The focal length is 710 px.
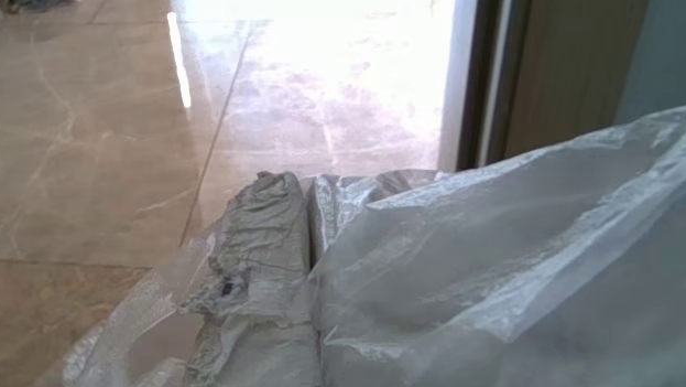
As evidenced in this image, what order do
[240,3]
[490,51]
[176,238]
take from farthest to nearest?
[240,3] > [176,238] > [490,51]

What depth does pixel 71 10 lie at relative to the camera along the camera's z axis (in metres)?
1.763

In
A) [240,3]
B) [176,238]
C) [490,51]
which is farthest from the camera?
[240,3]

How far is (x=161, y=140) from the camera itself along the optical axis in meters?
1.312

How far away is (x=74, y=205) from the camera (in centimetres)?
116.7

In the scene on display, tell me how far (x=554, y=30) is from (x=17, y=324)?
807 millimetres

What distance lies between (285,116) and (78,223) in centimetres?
44.5

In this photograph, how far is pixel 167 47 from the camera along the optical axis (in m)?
1.592

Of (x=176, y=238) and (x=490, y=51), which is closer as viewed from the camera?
(x=490, y=51)

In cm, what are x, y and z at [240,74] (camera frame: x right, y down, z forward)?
(-21.9, -24.8, 149.8)

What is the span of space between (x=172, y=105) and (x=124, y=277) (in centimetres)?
47.8

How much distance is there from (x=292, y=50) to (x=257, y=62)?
0.290 ft

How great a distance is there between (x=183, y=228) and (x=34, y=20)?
92.9cm

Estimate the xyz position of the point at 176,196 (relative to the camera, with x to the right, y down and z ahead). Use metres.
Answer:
(-0.283, 0.005, 1.183)

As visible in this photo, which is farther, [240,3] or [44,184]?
[240,3]

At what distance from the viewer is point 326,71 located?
59.05 inches

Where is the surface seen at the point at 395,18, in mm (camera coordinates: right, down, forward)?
(111, -395, 1681)

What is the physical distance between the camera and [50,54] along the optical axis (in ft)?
5.176

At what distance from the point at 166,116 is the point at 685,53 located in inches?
39.90

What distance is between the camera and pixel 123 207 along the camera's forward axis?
1162 millimetres

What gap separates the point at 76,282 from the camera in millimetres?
1027

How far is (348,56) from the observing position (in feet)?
5.080
